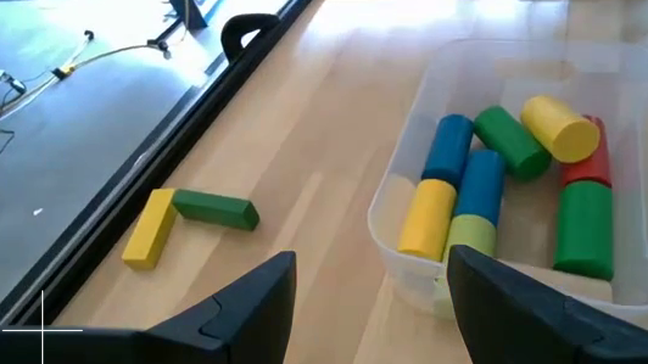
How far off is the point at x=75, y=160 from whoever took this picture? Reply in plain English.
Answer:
The depth is 201.0 centimeters.
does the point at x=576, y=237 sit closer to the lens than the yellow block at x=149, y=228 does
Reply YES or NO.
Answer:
YES
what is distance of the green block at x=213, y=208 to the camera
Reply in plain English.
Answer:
Estimated at 32.7 centimeters.
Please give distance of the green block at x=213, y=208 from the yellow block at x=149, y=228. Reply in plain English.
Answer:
My estimate is 6.3 centimeters.
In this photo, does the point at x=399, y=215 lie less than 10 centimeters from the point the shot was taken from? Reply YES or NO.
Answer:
NO
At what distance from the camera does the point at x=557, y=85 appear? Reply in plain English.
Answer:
The camera is 33.2 centimeters from the point at x=557, y=85.
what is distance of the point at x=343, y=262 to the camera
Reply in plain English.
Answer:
The point at x=343, y=262 sits about 29.3 centimeters away.
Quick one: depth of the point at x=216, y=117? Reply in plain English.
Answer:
Depth: 44.9 centimeters.
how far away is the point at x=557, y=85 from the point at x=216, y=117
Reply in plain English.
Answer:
I'd say 33.9 centimeters.
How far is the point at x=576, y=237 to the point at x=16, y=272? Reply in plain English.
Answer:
That's roughly 196.5 centimeters.
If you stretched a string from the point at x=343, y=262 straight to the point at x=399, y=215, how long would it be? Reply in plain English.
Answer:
Best guess: 5.5 centimeters.
